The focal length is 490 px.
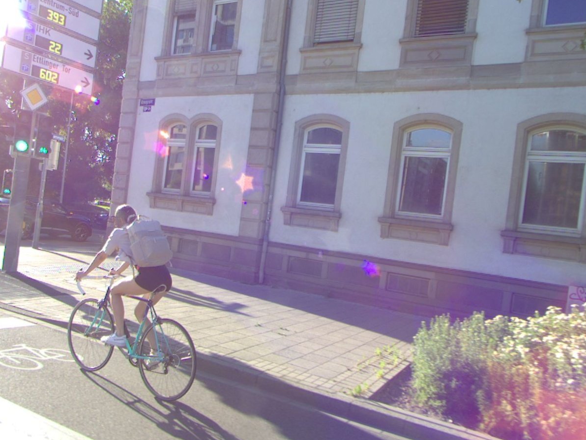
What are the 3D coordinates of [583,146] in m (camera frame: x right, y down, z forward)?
(5.21, -1.26, 8.85)

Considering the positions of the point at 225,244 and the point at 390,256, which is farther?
the point at 225,244

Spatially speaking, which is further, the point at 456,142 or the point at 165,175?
the point at 165,175

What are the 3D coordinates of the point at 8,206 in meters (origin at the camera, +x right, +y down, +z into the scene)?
(-9.99, -0.44, 16.85)

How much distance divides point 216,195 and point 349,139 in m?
3.69

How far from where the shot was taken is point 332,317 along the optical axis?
844cm

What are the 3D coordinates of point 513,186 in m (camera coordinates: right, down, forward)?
(4.09, -0.59, 9.12)

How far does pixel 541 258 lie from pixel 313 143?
537cm

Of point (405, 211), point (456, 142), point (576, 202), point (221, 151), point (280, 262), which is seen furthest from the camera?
point (221, 151)

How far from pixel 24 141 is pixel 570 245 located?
10281 mm

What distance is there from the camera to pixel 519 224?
30.1 feet

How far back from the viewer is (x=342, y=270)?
10637mm

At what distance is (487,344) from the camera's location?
16.6ft

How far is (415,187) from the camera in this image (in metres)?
10.3

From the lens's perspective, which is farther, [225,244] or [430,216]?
[225,244]

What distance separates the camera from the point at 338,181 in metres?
10.9

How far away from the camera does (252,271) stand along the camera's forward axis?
1150cm

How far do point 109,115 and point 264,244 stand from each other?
68.6ft

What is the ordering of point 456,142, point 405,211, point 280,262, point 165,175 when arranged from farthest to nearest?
point 165,175 → point 280,262 → point 405,211 → point 456,142

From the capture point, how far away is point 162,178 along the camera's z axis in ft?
44.2

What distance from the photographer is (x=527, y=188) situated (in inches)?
360

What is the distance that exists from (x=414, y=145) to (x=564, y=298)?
4.00 metres

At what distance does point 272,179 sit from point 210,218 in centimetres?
200
